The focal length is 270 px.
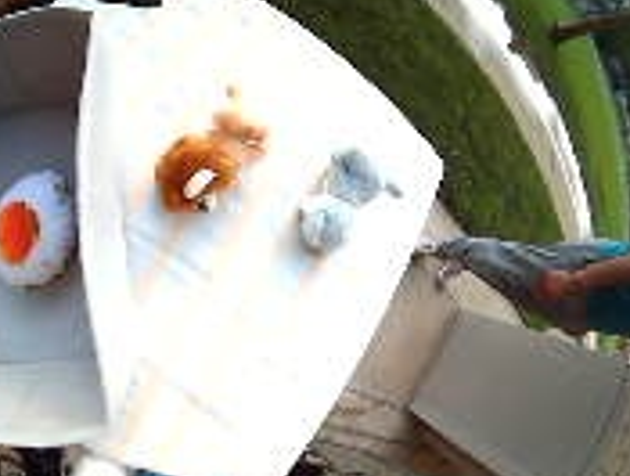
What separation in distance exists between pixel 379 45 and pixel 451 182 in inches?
36.32

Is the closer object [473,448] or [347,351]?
[347,351]

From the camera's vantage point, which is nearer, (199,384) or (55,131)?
(55,131)

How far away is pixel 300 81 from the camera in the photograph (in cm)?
37.7

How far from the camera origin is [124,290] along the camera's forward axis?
22.9cm

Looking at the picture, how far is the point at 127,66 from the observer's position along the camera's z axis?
0.259 meters

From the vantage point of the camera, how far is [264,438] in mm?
357

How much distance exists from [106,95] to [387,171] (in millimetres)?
331

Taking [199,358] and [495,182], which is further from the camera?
[495,182]

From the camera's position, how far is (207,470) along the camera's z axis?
0.311 meters

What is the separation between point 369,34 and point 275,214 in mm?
1552

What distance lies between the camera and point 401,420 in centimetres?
158.7

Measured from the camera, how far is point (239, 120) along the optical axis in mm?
265

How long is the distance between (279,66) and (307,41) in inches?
3.07

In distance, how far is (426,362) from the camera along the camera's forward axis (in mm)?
1644

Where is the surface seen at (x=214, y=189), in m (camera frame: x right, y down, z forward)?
(-0.101, -0.051, 0.262)

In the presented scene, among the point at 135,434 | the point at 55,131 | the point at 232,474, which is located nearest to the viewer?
the point at 55,131

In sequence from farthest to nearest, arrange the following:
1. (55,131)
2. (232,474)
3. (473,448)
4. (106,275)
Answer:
(473,448), (232,474), (55,131), (106,275)

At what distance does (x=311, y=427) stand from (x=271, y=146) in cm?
45.1

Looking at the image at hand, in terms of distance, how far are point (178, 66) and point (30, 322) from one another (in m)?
0.375

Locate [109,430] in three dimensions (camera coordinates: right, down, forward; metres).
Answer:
(-0.149, 0.144, 0.133)

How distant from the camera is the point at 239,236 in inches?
13.29

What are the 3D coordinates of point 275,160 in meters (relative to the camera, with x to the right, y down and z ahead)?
(-0.052, -0.106, 0.361)
